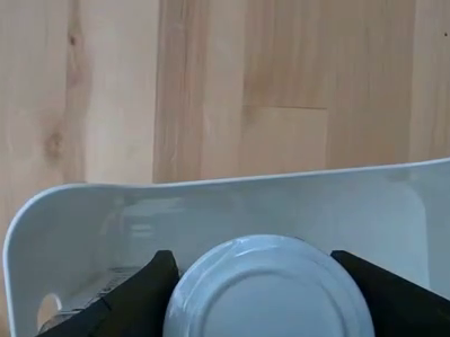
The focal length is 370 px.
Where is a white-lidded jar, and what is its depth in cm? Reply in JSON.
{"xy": [270, 328], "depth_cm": 7.3}
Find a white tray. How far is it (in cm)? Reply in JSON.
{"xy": [226, 196], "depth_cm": 19.7}
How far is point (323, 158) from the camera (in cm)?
19.7
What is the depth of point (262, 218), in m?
0.196
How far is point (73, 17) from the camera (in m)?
0.187
